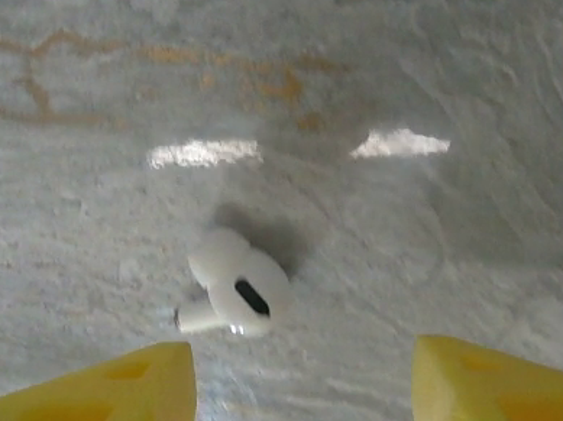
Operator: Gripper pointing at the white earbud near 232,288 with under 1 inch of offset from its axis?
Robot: Yes
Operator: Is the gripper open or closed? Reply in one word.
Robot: open
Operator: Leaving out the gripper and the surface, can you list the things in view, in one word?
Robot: earbud
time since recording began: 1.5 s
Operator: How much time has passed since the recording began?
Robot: 1.5 seconds have passed since the recording began.
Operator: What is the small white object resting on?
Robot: a gray stone-like surface
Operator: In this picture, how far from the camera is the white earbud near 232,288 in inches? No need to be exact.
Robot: The depth of the white earbud near 232,288 is 4 inches.
